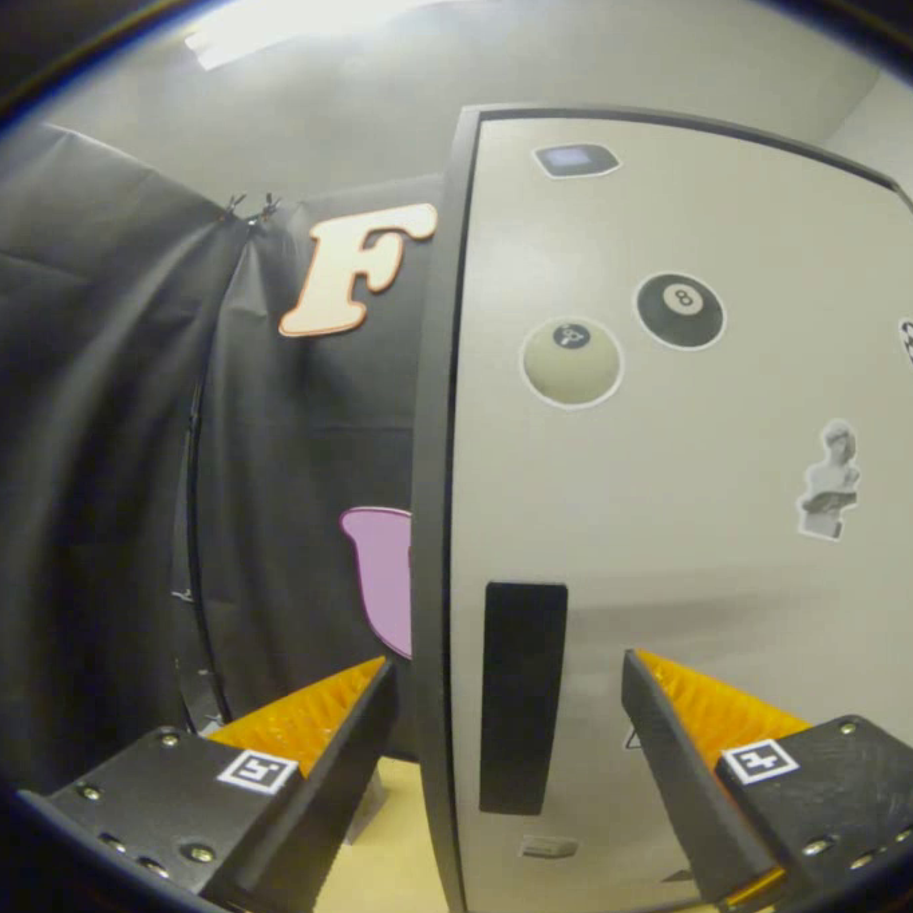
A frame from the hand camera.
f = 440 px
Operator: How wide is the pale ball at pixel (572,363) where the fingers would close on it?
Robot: Close to 1.7in.
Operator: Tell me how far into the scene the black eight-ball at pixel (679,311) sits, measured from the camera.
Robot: Around 7.1in.
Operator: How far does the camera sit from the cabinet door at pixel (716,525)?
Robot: Approximately 7.0in.
